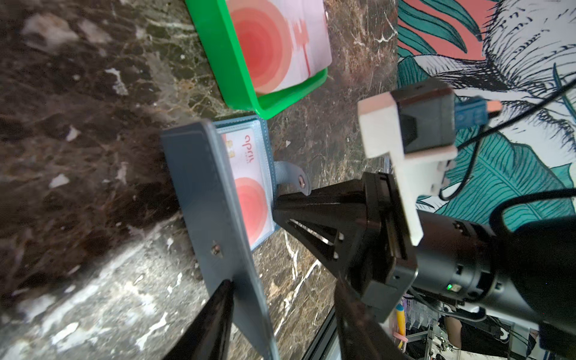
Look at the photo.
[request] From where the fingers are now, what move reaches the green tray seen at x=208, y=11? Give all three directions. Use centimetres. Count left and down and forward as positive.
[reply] 3.9, -11.2, 6.9
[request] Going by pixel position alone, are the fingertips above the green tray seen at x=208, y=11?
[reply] no
